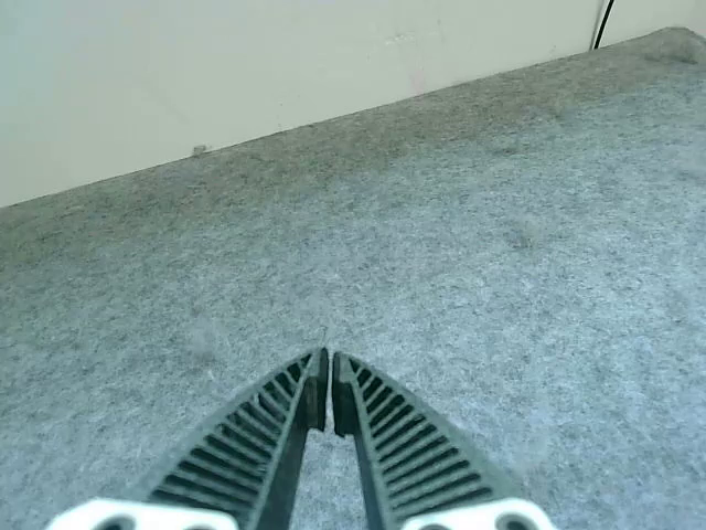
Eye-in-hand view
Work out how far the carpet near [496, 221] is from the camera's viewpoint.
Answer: ~30.6 cm
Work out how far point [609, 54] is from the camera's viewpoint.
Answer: ~46.9 cm
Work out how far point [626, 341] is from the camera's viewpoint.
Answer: ~22.9 cm
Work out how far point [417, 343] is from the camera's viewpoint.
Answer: ~24.4 cm
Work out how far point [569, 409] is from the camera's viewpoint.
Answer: ~20.8 cm
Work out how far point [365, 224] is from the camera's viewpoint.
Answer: ~32.1 cm
